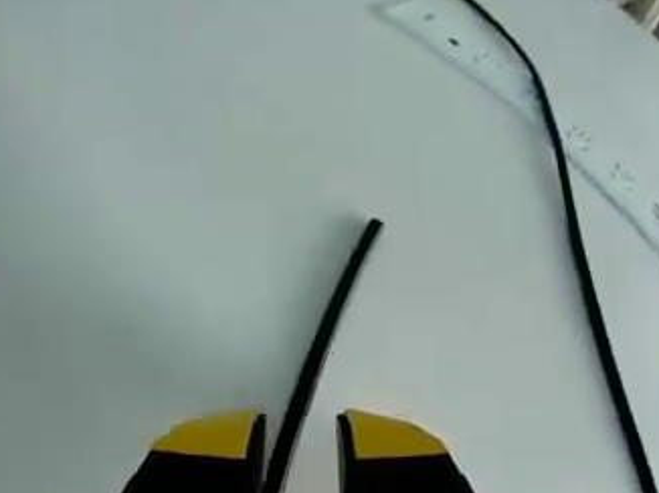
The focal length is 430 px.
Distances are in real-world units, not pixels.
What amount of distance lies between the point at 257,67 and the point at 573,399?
23.5 centimetres

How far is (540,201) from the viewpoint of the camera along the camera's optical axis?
220 mm

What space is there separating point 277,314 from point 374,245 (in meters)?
0.051

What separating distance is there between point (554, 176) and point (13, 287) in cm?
28.4

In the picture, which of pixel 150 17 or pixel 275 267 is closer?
pixel 275 267

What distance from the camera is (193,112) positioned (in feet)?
0.644

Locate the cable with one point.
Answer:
(328, 314)

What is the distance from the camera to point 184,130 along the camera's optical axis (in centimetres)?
18.9

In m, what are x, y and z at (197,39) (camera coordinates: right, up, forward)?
(-0.079, 0.125, 0.229)

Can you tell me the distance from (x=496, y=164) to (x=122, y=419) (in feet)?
0.713

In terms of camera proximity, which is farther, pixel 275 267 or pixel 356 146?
pixel 356 146

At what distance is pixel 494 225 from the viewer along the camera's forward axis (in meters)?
0.201

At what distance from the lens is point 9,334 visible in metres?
0.122

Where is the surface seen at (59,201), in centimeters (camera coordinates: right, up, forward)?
(-11.3, 1.7, 15.5)

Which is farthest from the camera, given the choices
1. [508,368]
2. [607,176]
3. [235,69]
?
[607,176]

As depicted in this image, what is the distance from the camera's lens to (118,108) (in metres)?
0.187

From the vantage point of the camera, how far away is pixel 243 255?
0.535 ft

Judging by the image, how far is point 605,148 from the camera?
0.272 meters
